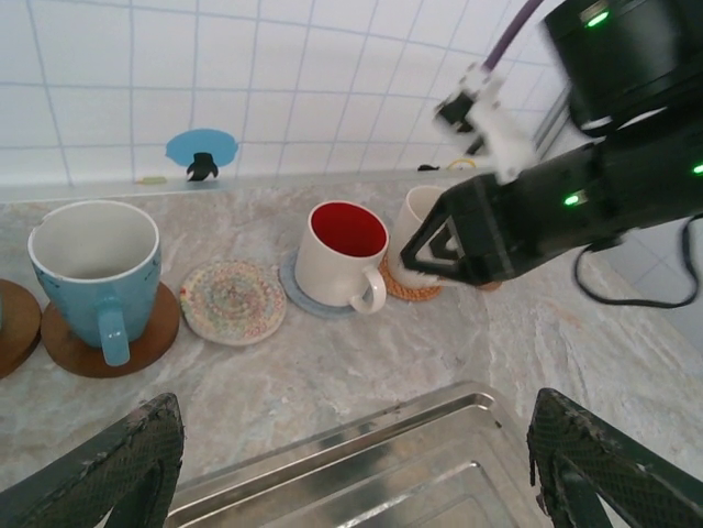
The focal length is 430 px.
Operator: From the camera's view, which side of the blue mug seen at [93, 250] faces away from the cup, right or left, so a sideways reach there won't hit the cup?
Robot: left
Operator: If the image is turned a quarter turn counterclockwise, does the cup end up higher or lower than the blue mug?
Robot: higher
